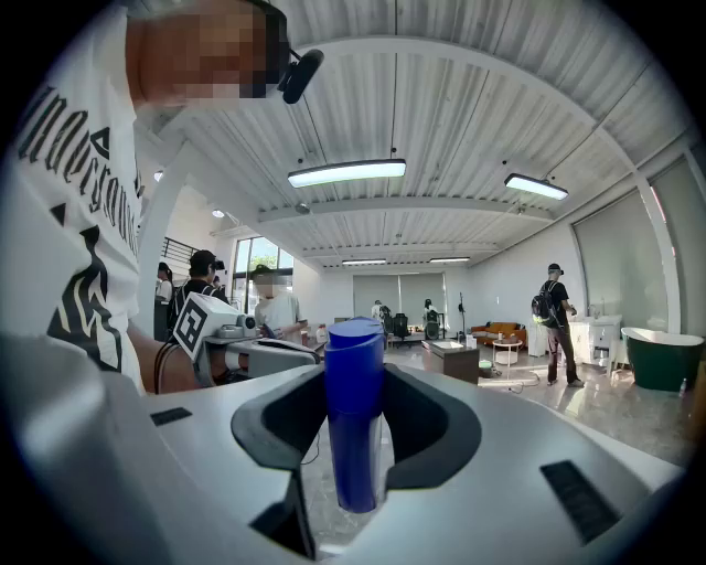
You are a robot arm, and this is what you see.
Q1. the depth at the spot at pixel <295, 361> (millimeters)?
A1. Approx. 175 mm

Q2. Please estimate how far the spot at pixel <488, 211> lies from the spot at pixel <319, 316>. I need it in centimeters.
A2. Approx. 566.9 cm

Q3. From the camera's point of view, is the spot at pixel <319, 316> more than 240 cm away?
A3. Yep

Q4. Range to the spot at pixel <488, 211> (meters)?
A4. Approx. 2.159 m

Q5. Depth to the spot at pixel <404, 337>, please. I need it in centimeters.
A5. Approx. 555.3 cm

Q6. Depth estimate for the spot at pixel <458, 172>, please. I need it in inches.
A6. Approx. 68.5 in

